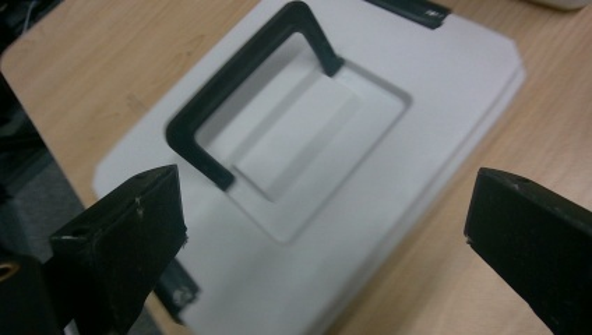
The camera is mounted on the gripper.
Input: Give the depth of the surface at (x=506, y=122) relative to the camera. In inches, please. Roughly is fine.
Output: 7
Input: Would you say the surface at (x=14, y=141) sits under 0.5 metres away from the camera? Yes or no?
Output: No
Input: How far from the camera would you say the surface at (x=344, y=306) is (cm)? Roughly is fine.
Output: 16
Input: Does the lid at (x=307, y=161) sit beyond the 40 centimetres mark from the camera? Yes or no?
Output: No
